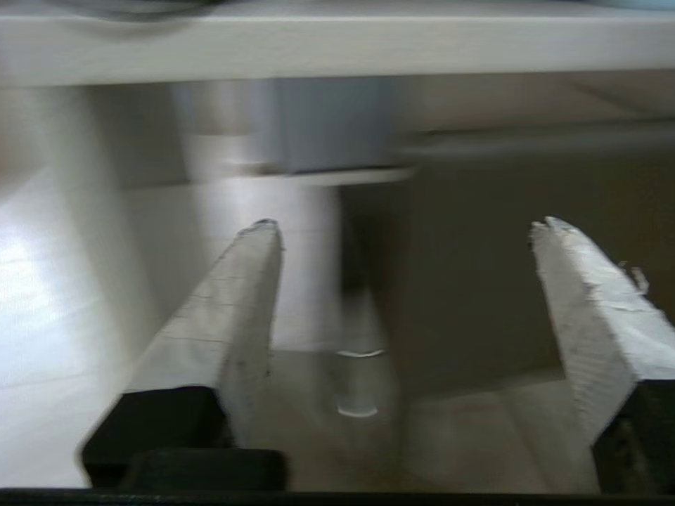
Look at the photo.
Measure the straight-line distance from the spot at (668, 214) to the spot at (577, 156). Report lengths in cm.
10.7 centimeters
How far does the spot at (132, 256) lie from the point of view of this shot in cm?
37.8 centimeters
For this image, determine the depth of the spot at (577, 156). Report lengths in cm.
29.6 centimeters
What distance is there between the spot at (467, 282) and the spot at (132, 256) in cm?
26.6 centimeters
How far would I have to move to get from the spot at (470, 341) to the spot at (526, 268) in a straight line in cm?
8.1 centimeters
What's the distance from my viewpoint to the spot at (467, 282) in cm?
34.6 centimeters
